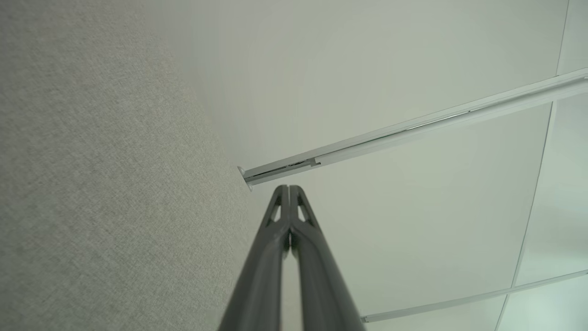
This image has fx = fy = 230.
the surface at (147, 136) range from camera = 214 mm
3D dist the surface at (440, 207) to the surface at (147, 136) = 981 mm
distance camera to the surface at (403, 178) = 805 mm
